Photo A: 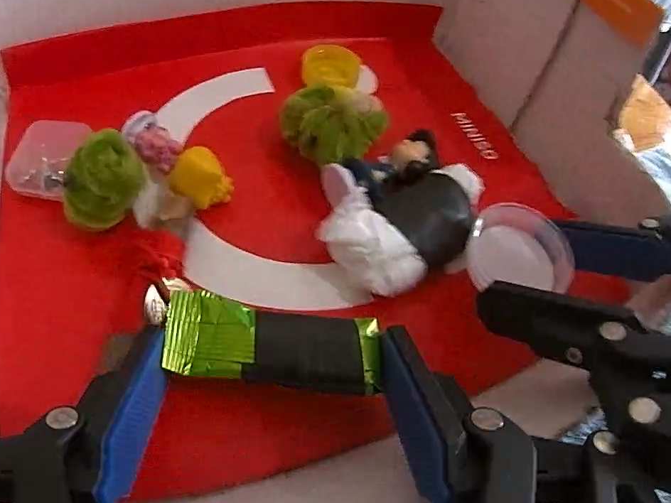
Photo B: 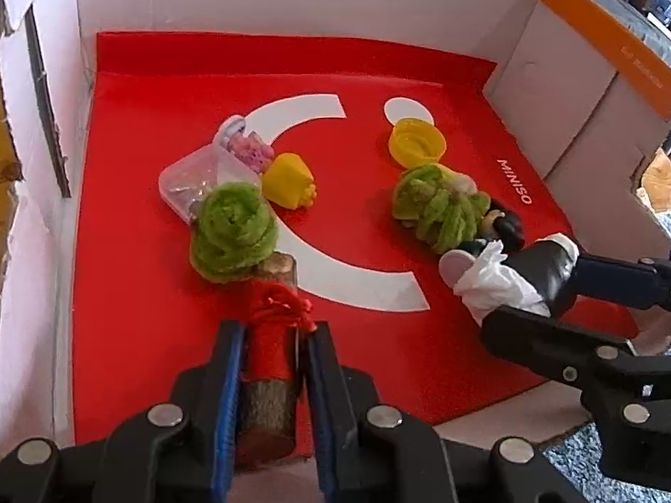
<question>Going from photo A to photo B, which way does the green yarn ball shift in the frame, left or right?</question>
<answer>Right.</answer>
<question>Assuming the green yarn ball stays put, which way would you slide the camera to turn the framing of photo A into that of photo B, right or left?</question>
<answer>Left.</answer>
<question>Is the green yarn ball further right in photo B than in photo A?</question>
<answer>Yes.</answer>
